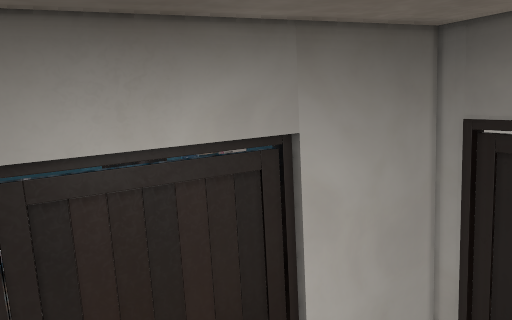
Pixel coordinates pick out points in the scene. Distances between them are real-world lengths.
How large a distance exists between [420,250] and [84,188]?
140.1cm

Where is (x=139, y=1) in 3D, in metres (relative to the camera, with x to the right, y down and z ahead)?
(-0.284, -0.386, 1.010)

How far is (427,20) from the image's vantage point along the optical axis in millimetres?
1560

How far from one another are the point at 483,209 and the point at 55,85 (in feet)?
5.19

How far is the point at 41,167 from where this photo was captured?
112.8cm

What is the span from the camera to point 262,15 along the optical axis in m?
1.28

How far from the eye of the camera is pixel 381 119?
1.62 m

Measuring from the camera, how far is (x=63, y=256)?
120.6cm

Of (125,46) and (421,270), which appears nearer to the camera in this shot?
(125,46)

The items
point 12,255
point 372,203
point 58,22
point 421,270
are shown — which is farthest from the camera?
point 421,270

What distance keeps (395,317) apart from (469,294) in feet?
1.05

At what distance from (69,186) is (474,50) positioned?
1505 mm

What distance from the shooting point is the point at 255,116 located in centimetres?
136.1

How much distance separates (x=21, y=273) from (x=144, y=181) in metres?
0.41

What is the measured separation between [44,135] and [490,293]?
1.72 m

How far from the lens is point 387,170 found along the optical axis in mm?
1669

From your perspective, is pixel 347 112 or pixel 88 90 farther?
pixel 347 112

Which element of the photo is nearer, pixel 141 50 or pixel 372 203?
pixel 141 50

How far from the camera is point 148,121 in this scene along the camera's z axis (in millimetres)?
1199

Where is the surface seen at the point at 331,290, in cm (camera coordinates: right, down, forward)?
(29.2, 50.4, 160.2)

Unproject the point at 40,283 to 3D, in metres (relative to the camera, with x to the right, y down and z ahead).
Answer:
(-0.616, 0.353, 1.186)

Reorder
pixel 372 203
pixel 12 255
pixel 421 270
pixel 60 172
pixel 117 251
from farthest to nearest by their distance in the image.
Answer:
pixel 60 172 → pixel 421 270 → pixel 372 203 → pixel 117 251 → pixel 12 255

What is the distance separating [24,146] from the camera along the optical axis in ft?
3.48
